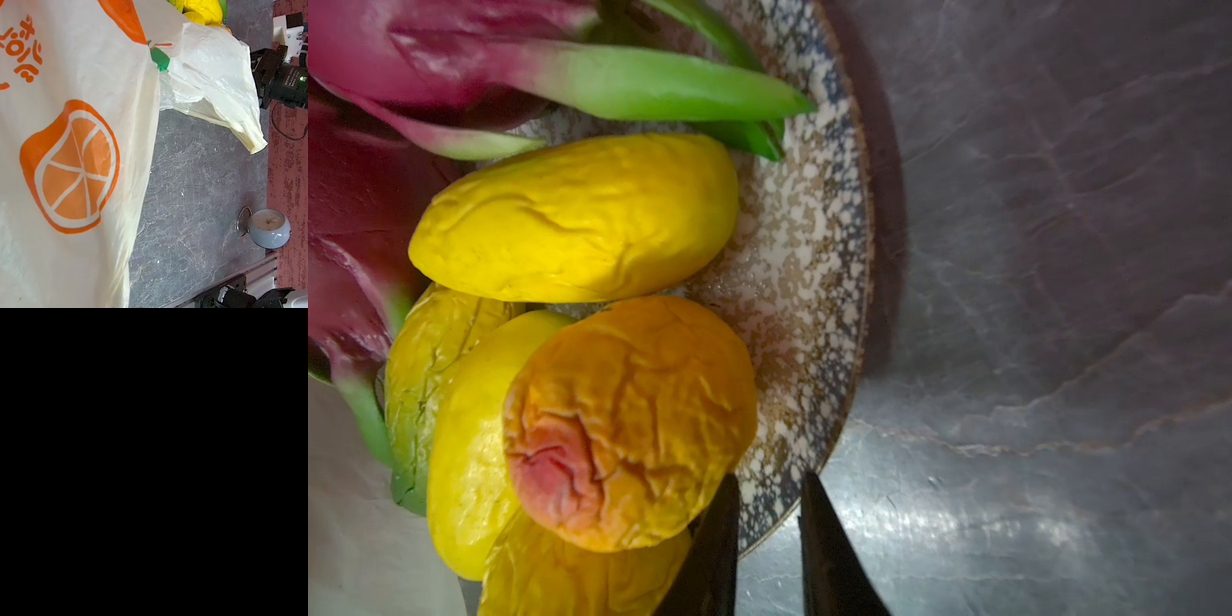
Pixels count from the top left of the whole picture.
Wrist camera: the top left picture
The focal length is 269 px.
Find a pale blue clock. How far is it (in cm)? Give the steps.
Pixel: (266, 228)
Edges: (262, 246), (266, 209)
Size in the image = √((266 − 262)² + (246 − 209)²) = 37 px
Physical size ≈ 8.4 cm
Distance from the camera = focal length × physical size ÷ size in the image = 269 × 8.4 ÷ 37 = 61.1 cm
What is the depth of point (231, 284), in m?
0.620
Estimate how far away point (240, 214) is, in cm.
66.2
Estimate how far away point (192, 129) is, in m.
0.526
